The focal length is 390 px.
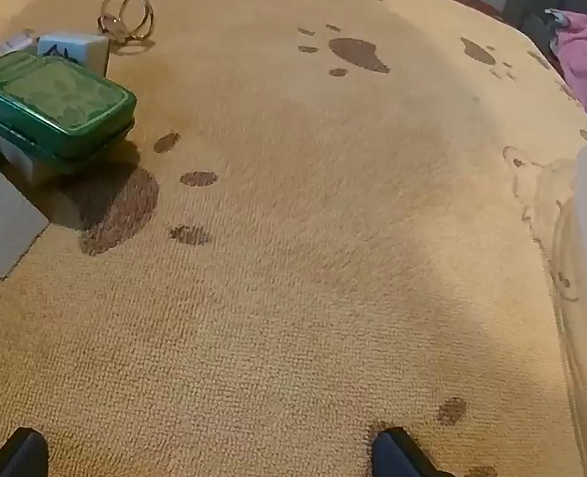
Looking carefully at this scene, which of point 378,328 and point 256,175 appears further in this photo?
point 256,175

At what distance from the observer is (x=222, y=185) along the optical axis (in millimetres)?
160

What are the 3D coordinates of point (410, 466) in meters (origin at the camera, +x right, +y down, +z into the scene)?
(0.034, 0.058, 0.089)

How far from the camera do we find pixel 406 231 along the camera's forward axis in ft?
0.543

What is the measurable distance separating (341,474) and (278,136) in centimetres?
14.3

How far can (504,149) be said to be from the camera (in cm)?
22.1

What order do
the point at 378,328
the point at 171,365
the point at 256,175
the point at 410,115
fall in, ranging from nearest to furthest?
the point at 171,365, the point at 378,328, the point at 256,175, the point at 410,115

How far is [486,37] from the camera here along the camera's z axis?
1.083 feet

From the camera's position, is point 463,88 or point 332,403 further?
point 463,88

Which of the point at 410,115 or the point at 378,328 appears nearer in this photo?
the point at 378,328

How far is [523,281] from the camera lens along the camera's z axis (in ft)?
0.552

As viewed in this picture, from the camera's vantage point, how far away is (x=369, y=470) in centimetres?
11.2

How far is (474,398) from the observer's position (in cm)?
13.2

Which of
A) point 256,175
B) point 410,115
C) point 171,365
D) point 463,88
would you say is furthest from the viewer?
point 463,88

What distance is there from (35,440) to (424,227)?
0.555ft

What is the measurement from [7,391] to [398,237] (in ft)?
0.531

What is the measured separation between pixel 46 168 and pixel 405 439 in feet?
0.545

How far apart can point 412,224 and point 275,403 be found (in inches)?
3.83

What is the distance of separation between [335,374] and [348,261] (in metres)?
0.044

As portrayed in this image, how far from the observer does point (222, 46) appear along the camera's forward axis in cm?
21.9

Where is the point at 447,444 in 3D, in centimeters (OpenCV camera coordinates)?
(5.9, 6.9, 12.1)

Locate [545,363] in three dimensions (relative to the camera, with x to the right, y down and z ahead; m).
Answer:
(0.119, 0.048, 0.148)

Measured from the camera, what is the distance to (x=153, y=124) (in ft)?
0.571
